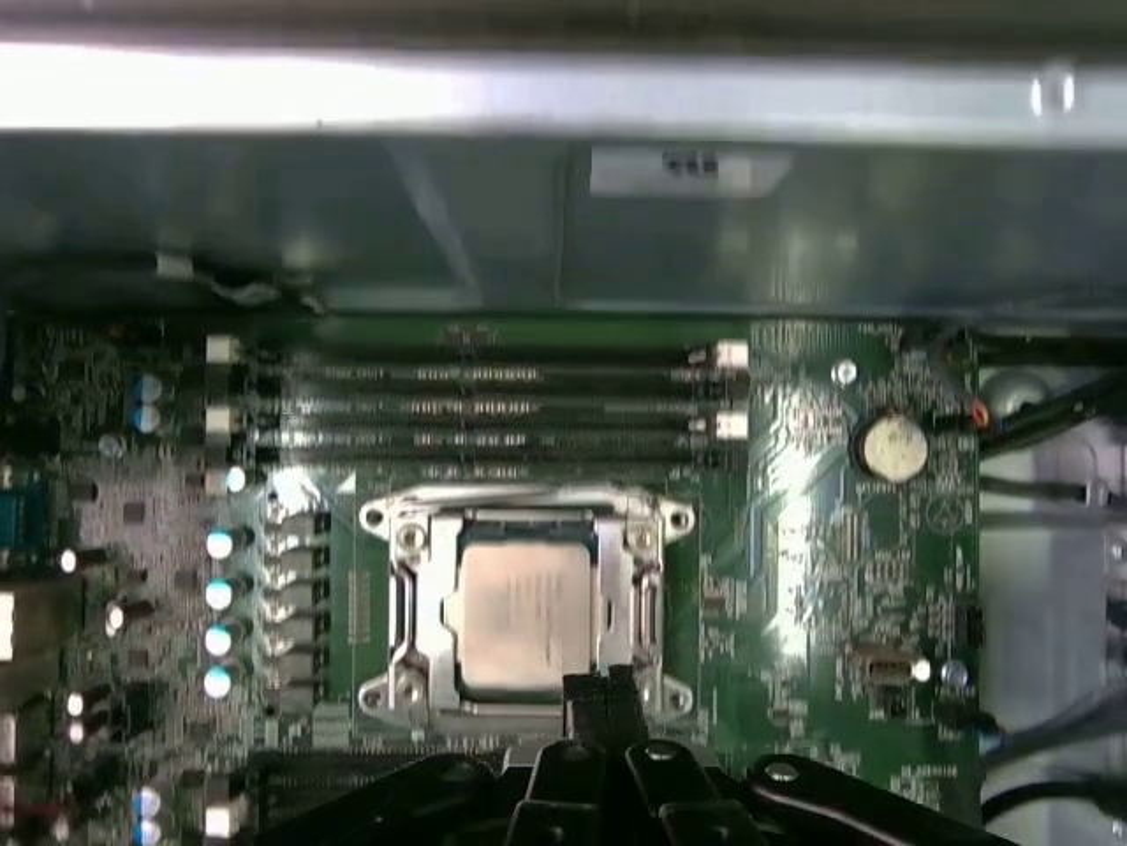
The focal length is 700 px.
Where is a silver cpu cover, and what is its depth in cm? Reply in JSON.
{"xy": [525, 586], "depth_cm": 20.8}
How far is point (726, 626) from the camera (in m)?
0.217
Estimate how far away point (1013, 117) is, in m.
0.069
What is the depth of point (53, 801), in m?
0.193
